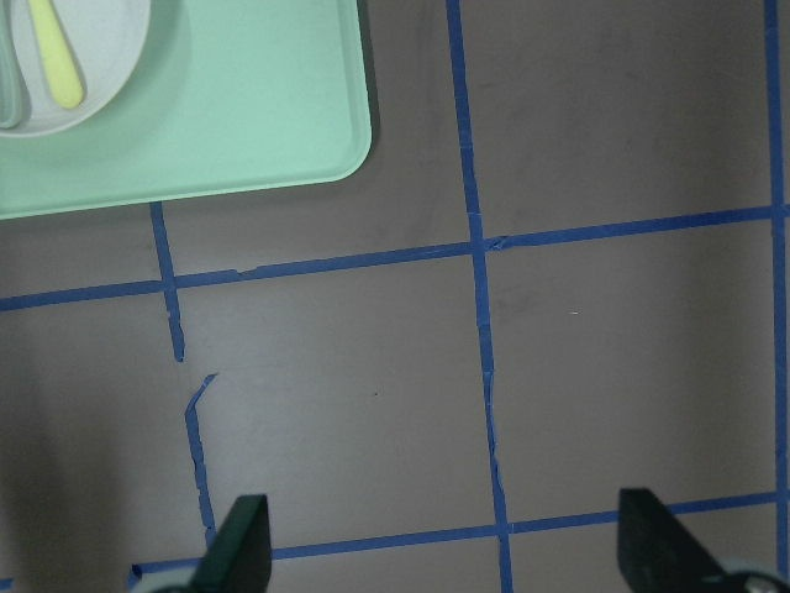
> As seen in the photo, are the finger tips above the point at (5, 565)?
yes
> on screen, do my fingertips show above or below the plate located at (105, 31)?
below
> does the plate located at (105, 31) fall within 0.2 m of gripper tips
no
